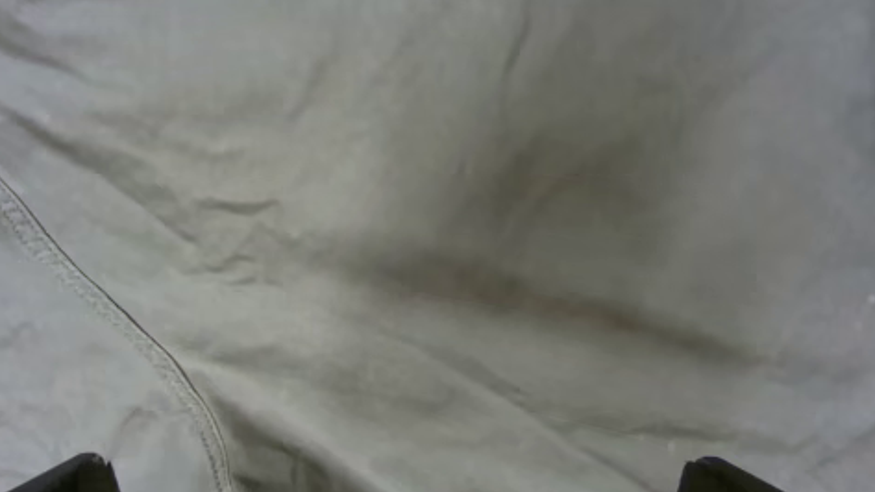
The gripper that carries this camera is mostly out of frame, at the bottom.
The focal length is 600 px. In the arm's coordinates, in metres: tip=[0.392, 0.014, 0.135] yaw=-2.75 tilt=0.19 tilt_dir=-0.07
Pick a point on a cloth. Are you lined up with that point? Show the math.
Cloth: at (407, 232)
Where the gripper would land: (461, 233)
Offset right in the image ≈ -0.020 m
Offset up in the image ≈ -0.001 m
Image right, in the arm's axes = (cos(yaw), sin(yaw)) = (cos(-2.75), sin(-2.75)) = (-0.924, -0.382)
Image up, in the arm's axes = (-sin(yaw), cos(yaw)) = (0.382, -0.924)
Move = offset right × image right + offset up × image up = -0.020 × (-0.924, -0.382) + (-0.001) × (0.382, -0.924) = (0.018, 0.009) m
Goal = tip + move = (0.392, 0.014) + (0.018, 0.009) = (0.410, 0.023) m
Distance to move = √(0.018² + 0.009²) = 0.02012 m
Lined up (within 0.02 m)? 0.02012 ≥ 0.02, so no
